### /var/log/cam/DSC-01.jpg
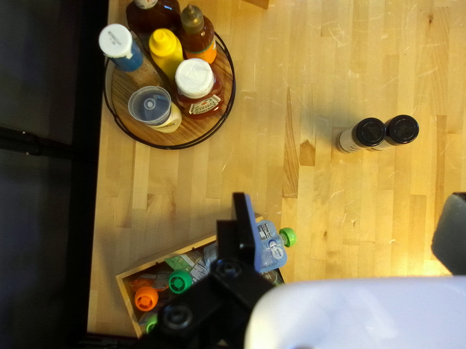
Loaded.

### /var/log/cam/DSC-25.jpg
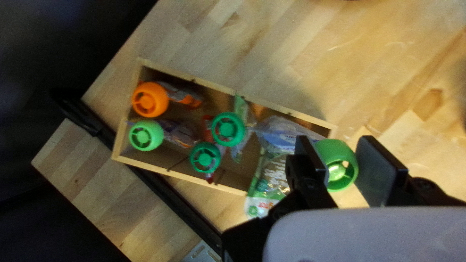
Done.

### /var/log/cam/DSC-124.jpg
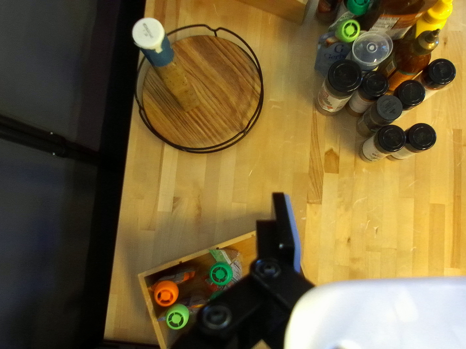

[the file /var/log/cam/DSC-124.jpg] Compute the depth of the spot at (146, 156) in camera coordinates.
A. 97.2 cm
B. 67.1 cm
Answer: B. 67.1 cm
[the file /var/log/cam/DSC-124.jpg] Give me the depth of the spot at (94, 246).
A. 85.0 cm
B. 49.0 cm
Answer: A. 85.0 cm
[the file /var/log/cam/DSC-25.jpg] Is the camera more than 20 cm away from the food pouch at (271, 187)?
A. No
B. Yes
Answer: B. Yes
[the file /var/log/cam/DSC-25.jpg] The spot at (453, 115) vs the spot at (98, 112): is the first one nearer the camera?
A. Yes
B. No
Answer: A. Yes
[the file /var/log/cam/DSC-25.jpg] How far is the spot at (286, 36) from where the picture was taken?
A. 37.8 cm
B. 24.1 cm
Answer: A. 37.8 cm
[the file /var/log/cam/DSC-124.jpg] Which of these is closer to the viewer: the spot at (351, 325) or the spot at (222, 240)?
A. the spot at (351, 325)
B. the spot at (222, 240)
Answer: A. the spot at (351, 325)
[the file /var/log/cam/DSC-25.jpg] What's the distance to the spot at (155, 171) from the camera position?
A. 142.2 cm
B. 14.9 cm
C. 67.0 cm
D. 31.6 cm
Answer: D. 31.6 cm
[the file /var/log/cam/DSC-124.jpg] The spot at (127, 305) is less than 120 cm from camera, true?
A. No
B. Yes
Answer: B. Yes
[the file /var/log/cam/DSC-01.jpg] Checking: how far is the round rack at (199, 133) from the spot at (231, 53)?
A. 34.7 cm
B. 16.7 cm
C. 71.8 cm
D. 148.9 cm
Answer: B. 16.7 cm
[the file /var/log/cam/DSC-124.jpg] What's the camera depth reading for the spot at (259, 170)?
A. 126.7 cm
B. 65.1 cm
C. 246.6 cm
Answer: B. 65.1 cm
